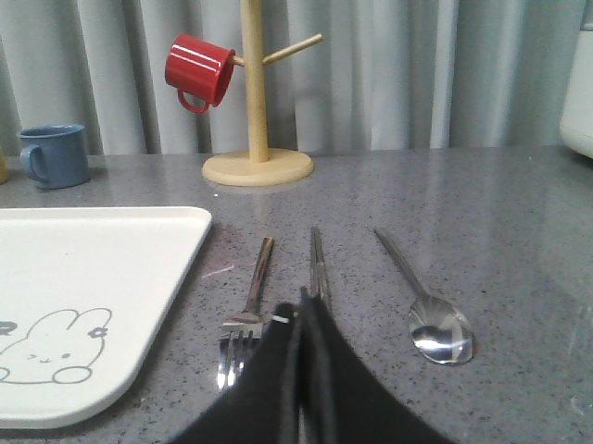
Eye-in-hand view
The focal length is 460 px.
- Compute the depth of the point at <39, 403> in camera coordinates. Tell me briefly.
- Roughly 23.2 cm from the viewpoint.
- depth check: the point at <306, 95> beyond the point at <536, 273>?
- Yes
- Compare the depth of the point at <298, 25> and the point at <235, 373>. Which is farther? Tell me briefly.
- Looks like the point at <298, 25>.
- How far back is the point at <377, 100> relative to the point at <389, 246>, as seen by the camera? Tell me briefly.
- The point at <377, 100> sits 29.2 cm further back.
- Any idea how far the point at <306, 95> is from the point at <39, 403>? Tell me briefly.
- About 53.8 cm, straight-line.
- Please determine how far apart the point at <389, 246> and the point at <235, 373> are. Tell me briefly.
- It comes to 18.6 cm.
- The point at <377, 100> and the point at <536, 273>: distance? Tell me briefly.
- Around 39.9 cm.
